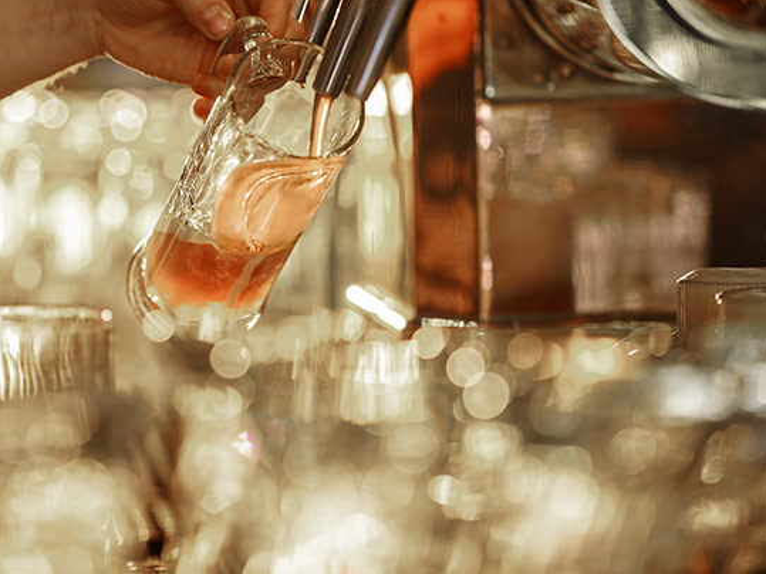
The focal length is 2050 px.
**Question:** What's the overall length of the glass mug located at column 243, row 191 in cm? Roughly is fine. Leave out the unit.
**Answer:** 17

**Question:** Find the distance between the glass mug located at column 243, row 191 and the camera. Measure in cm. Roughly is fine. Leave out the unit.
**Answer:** 102

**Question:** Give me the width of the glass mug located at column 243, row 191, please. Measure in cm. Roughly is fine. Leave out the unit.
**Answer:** 7

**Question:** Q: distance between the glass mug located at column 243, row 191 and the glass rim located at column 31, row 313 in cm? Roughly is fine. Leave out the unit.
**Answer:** 14

